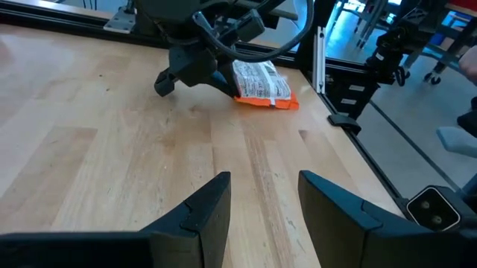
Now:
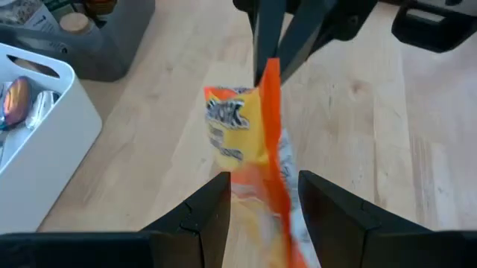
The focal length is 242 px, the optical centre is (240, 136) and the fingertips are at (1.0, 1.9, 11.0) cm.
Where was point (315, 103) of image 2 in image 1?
[152, 124]
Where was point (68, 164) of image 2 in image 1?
out of view
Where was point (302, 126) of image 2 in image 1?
[136, 144]
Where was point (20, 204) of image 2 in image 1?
out of view
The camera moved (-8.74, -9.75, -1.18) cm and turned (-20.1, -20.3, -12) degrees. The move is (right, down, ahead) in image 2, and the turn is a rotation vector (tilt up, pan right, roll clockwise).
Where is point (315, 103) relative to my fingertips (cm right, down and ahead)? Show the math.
Match in image 1: (152, 124)
Lens distortion: small
Without the rotation = (152, 124) rotated by (20.1, 20.3, 12) degrees = (252, 27)
Parallax in y = 27 - 103 = -76 px
Pixels from centre = 27 - 136 = -109 px
Depth = (focal length * move down - pixels from centre * move ahead) / parallax = (242 * (-9.75) - (-109) * (-1.18)) / (-76) = (-2359.5 - 128.62) / (-76) = -2488.12 / (-76) = 32.7 cm
Right of the camera = (x - centre x) * depth / focal length = (315 - 240) * 32.7 / 242 = 10.1 cm
Down from the camera = (y - centre y) * depth / focal length = (103 - 136) * 32.7 / 242 = -4.5 cm
Offset = (right, down, depth) - fingertips = (10.1, -4.5, 32.7) - (1.0, 1.9, 11.0) = (9.1, -6.4, 21.7) cm
Would closing now pinch that exact spot? no
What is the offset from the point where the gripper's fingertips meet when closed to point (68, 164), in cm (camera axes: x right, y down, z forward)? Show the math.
Match in image 1: out of view, so can't triangulate
Depth: about 24.8 cm
Right of the camera: about -17.8 cm
Down from the camera: about 2.9 cm
Offset = (right, down, depth) - fingertips = (-17.8, 2.9, 24.8) - (1.0, 1.9, 11.0) = (-18.8, 1.0, 13.8) cm
Would closing now pinch that exact spot? no
